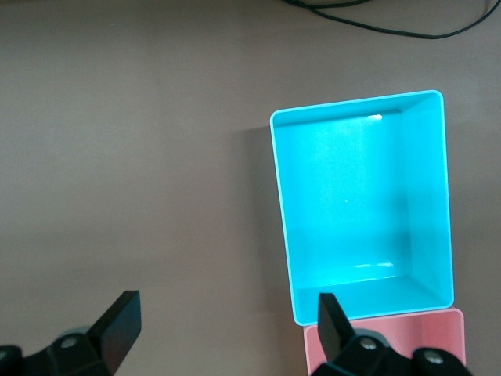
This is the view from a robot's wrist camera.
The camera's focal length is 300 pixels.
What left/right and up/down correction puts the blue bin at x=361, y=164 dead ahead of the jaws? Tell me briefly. Translate 20.3cm to the right and 6.1cm up.
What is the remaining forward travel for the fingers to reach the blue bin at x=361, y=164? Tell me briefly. About 36.8cm along the axis.
